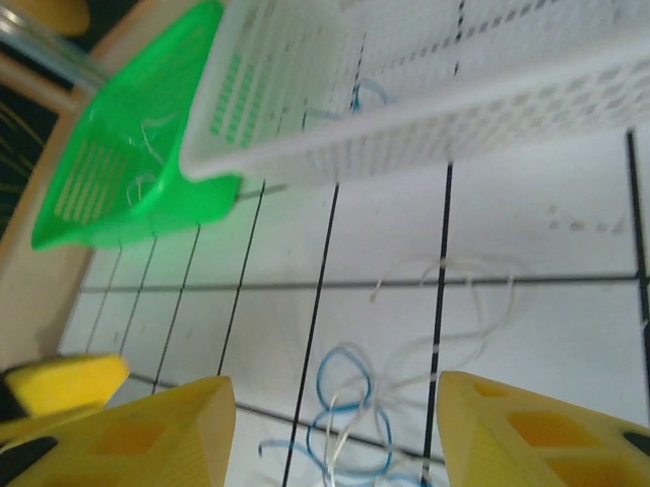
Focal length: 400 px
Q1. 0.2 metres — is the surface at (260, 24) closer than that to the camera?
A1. no

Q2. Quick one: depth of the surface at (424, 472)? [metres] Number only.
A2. 0.215

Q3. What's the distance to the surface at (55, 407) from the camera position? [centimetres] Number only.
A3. 23.4

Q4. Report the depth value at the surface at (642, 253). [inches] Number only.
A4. 7.4

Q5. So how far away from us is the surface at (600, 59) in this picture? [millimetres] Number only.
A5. 129

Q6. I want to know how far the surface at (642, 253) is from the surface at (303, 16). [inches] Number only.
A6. 13.6

